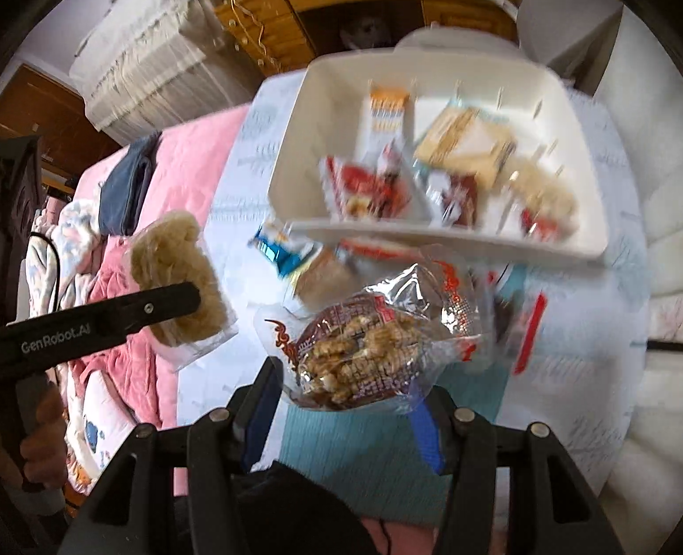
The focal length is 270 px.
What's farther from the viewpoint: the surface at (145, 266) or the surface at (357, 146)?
surface at (357, 146)
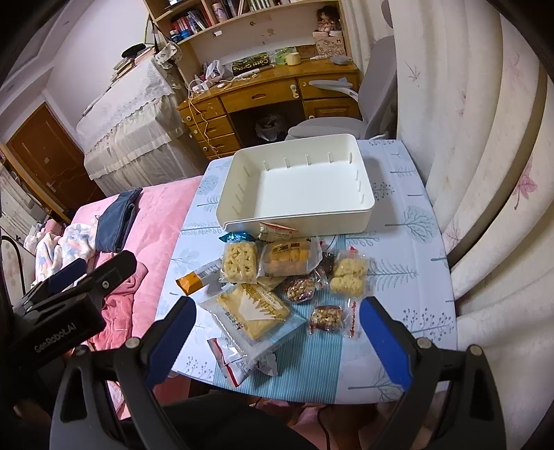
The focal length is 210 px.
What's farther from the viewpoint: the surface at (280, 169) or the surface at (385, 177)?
surface at (280, 169)
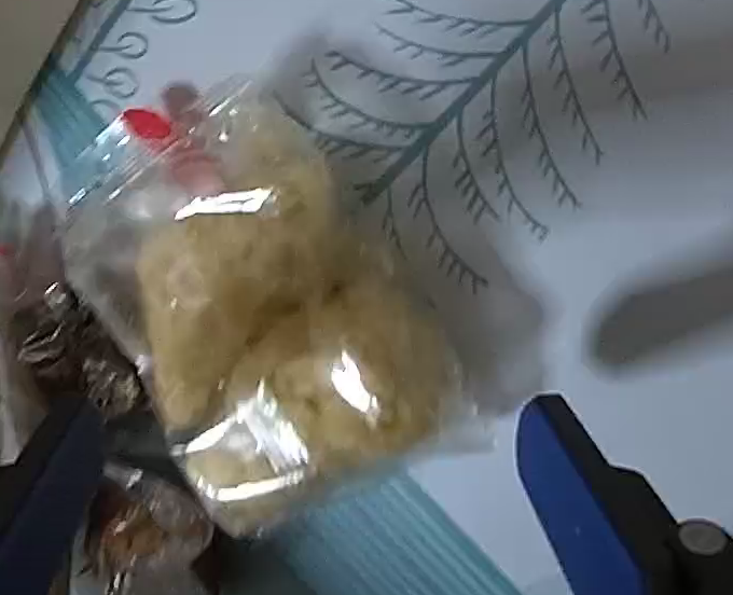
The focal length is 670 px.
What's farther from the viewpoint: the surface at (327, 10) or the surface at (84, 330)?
surface at (84, 330)
